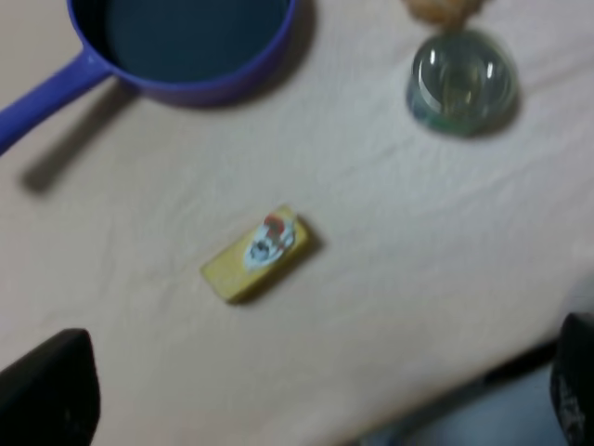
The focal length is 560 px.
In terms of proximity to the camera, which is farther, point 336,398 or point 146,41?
point 146,41

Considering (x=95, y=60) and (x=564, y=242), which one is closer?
(x=95, y=60)

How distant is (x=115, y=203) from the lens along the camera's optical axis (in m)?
0.360

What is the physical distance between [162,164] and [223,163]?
0.039 metres

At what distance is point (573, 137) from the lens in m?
0.382

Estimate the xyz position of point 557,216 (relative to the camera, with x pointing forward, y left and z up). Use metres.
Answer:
(0.371, -0.167, 0.007)

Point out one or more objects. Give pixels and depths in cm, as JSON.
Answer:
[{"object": "block", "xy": [260, 254], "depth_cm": 32.2}]

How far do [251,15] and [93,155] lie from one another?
0.140 m

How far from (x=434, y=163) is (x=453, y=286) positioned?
82 millimetres

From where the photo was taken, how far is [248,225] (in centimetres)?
36.1

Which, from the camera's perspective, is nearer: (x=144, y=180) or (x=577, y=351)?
(x=577, y=351)

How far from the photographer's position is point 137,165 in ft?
1.197

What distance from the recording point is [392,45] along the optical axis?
15.25 inches

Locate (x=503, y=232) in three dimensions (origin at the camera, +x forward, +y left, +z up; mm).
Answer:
(367, -131, -4)

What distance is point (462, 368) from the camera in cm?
35.2

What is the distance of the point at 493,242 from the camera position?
36.6cm

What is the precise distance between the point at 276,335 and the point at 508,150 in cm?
19.6

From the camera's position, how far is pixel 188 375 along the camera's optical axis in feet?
1.129
